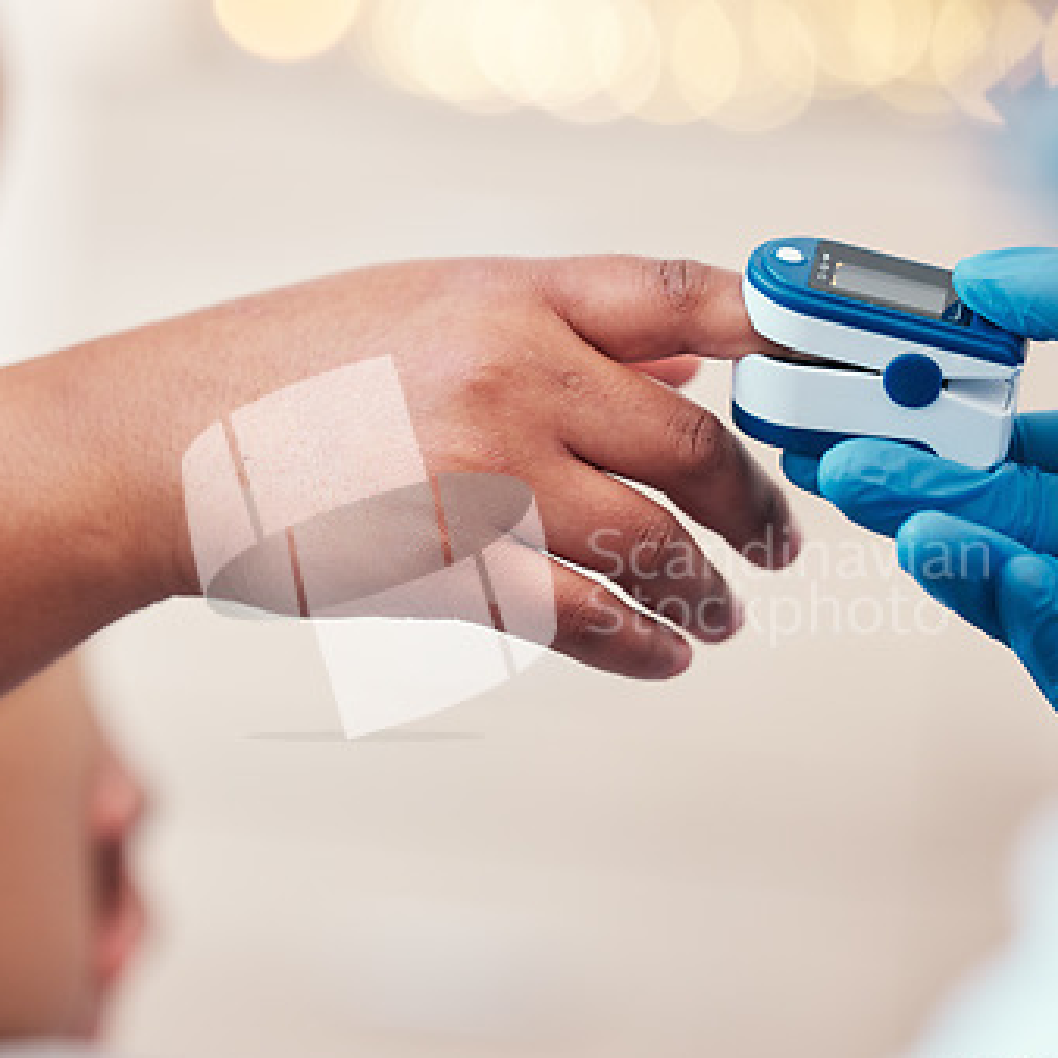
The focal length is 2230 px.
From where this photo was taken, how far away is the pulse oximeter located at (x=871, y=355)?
45.2 cm from the camera.
